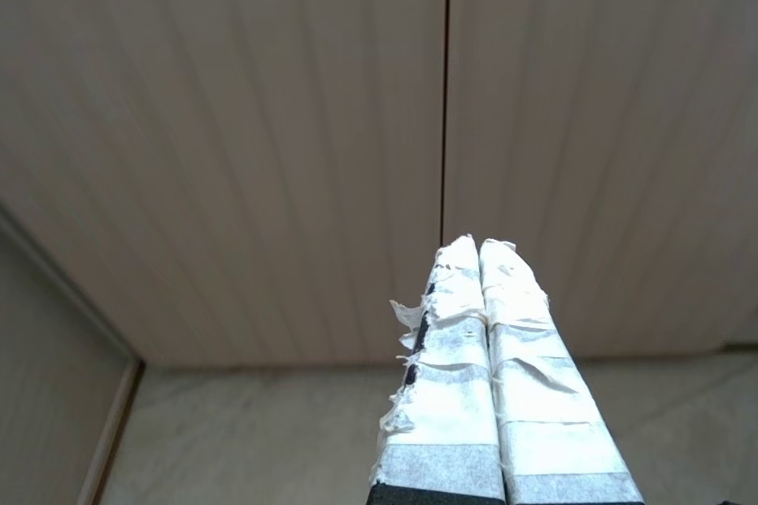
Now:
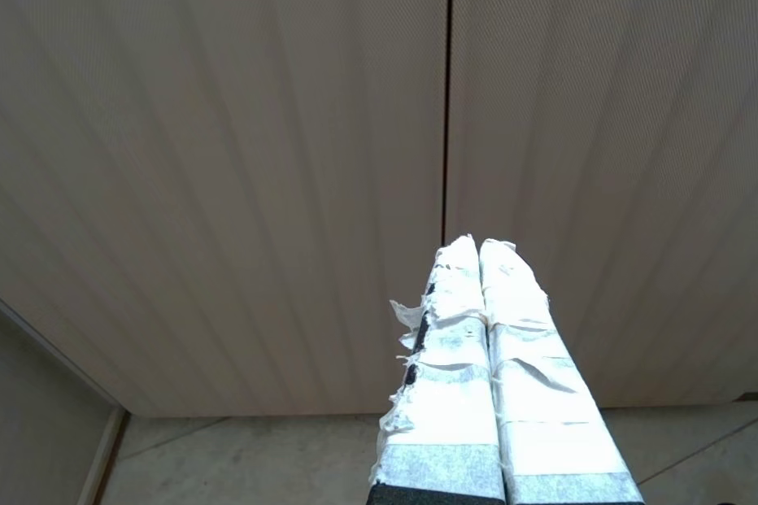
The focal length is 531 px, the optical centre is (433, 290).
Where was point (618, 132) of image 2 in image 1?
[600, 61]
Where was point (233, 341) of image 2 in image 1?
[246, 282]
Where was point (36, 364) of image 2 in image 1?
[59, 308]
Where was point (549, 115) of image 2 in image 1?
[538, 44]
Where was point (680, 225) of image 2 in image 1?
[660, 158]
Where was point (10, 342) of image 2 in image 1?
[37, 284]
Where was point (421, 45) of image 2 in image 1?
out of view
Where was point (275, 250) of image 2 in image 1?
[289, 183]
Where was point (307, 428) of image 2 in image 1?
[313, 378]
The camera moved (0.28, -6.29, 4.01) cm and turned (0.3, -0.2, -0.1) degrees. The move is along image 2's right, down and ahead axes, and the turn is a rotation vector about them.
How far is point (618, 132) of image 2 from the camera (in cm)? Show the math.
In image 1: (600, 61)
Lens distortion: small
Without the rotation = (600, 61) rotated by (-0.3, 0.2, 0.1) degrees = (602, 64)
Disparity in y = 64 - 132 = -68 px
Pixels from centre = 64 - 290 = -226 px
Depth = (focal length * move down - pixels from centre * move ahead) / disparity = (531 * (-6.29) - (-226) * 4.01) / (-68) = (-3339.99 - (-906.26)) / (-68) = -2433.73 / (-68) = 35.8 cm
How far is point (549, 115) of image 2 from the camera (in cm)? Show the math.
In image 1: (538, 44)
Lens distortion: small
Without the rotation = (538, 44) rotated by (-0.3, 0.2, 0.1) degrees = (540, 47)
Disparity in y = 47 - 115 = -68 px
Pixels from centre = 47 - 290 = -243 px
Depth = (focal length * move down - pixels from centre * move ahead) / disparity = (531 * (-6.29) - (-243) * 4.01) / (-68) = (-3339.99 - (-974.43)) / (-68) = -2365.56 / (-68) = 34.8 cm
